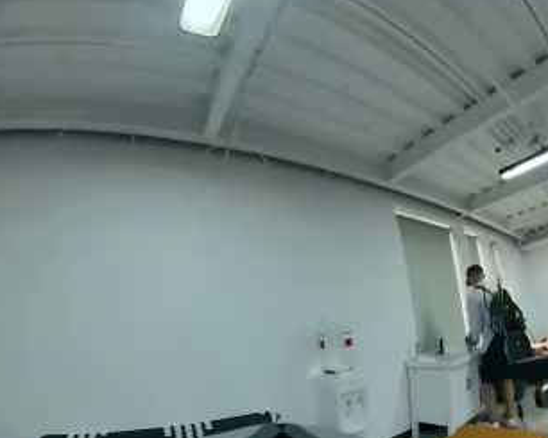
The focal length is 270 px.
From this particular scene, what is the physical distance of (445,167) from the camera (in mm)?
3011

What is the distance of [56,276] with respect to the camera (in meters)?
1.433

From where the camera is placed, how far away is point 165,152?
7.064 feet

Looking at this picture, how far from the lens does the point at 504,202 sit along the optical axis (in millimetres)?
3848

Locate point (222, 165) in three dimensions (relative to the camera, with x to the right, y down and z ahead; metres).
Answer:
(-0.426, -0.460, 2.326)

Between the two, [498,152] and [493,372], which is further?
[498,152]

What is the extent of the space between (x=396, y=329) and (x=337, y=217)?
50.73 inches

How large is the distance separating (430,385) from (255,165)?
2.622 meters

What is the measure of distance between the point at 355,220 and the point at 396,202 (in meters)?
0.852

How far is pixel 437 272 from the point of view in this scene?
128.65 inches

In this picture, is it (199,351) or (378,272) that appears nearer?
(199,351)

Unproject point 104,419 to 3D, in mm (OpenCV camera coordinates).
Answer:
(-1048, 1130, 1161)

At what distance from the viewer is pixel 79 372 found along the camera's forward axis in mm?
1235

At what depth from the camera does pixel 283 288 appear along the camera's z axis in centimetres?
206.1

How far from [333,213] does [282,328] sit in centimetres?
125.0

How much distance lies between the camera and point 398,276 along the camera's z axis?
2705 millimetres

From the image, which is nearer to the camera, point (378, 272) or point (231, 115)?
point (231, 115)

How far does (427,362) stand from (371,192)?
1.922 m

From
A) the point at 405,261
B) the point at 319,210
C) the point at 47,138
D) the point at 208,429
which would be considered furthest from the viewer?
the point at 405,261

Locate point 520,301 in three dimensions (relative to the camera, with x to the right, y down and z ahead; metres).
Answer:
(5.176, 1.389, 4.282)

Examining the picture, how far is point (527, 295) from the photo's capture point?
453.9 centimetres

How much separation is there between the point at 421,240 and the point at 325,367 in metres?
2.360

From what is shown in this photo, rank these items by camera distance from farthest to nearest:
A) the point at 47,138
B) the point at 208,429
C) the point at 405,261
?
the point at 405,261 > the point at 47,138 > the point at 208,429
